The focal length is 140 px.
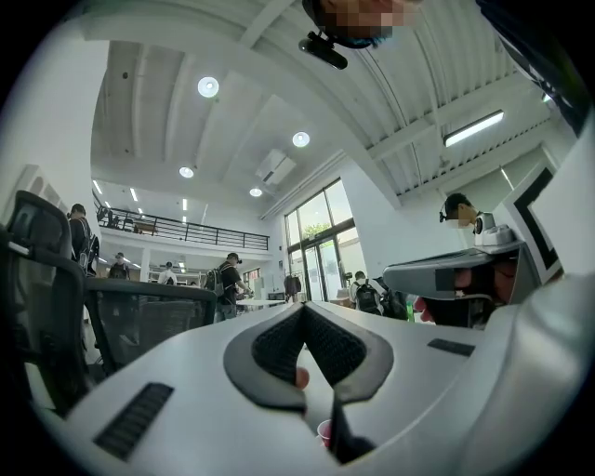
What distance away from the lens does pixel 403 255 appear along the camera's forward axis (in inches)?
115.30

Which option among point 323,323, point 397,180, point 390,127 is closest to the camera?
point 323,323

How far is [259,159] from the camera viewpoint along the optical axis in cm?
426.2

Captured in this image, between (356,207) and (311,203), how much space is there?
7.000 ft

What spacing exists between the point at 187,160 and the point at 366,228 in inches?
243.18

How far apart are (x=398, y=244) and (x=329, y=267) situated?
7.601 feet

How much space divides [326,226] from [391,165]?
308.2 cm

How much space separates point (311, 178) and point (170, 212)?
5.23 metres

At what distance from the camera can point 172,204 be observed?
3826 millimetres

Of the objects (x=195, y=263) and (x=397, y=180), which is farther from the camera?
(x=195, y=263)

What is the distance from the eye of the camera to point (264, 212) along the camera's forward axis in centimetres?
647.1

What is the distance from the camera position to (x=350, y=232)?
173.17 inches

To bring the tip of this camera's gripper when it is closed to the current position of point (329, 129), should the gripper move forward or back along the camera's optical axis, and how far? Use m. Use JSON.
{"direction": "forward", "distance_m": 1.317}

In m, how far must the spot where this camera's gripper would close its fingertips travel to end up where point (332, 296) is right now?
4.76

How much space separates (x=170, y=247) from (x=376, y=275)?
20.625ft

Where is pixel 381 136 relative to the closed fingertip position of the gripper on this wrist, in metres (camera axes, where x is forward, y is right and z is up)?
(1.686, 1.313, 1.651)

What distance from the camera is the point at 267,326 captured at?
7.0 cm

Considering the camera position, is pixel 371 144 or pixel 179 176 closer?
pixel 371 144

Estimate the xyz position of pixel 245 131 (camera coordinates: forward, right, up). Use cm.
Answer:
(331.6, -153.5, 295.0)

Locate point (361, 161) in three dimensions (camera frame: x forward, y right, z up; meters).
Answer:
(1.853, 0.914, 1.099)

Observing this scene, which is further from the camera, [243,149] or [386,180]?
[243,149]

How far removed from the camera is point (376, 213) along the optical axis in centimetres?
362.1

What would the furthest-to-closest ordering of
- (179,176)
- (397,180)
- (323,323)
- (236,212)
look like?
(236,212), (179,176), (397,180), (323,323)

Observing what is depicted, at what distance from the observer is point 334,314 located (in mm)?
83

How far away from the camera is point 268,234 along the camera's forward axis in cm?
658.1

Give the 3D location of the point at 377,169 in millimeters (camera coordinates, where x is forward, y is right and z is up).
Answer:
(2003, 1279, 1071)

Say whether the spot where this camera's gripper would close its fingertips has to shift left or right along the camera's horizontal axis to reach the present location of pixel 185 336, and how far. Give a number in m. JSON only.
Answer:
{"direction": "left", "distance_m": 0.067}
